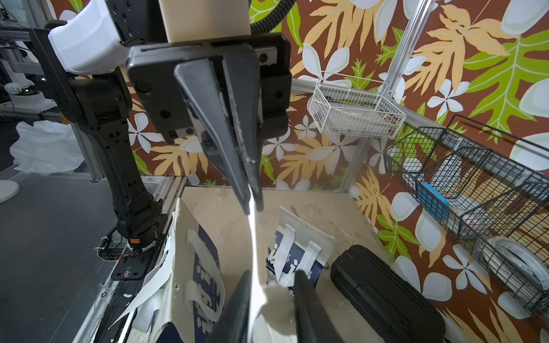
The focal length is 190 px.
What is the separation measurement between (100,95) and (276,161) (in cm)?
59.2

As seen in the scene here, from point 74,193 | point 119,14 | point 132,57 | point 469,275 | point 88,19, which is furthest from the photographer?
point 74,193

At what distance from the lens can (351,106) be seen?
0.699m

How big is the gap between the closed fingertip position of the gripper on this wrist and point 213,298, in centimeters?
34.0

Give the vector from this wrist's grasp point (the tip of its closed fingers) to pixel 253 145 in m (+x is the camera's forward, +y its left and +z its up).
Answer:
(0.002, 0.011, 0.062)

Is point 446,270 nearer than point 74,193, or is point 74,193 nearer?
point 446,270

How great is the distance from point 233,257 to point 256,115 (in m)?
0.533

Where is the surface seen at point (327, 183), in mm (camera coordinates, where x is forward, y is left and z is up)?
(937, -264, -56)

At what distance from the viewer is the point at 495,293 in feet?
1.327

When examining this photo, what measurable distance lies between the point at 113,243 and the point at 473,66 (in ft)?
3.275

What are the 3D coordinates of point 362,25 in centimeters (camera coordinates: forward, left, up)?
(59.6, -27.8, 42.1)

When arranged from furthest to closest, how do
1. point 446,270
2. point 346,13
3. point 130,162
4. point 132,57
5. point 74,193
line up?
point 74,193 → point 346,13 → point 446,270 → point 130,162 → point 132,57

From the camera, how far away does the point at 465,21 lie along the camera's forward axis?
1.569ft

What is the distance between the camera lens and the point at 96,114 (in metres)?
0.334

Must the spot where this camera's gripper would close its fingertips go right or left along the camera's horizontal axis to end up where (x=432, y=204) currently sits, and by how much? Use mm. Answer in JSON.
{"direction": "right", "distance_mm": 318}

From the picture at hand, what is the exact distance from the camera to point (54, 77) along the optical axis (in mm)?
291

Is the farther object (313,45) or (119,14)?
(313,45)

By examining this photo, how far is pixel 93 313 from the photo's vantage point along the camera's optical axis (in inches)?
15.91

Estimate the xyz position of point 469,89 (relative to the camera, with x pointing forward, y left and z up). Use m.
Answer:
(0.464, -0.475, 0.184)

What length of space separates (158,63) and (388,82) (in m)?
0.780

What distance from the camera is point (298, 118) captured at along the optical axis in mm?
731

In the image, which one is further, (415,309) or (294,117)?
(294,117)

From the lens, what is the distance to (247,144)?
9.7 centimetres

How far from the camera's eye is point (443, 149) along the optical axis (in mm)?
517

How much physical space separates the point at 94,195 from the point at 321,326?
2.794 feet

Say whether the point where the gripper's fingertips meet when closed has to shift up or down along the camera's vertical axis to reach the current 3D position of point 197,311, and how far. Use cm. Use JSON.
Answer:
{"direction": "down", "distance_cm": 14.4}

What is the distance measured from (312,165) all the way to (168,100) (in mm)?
782
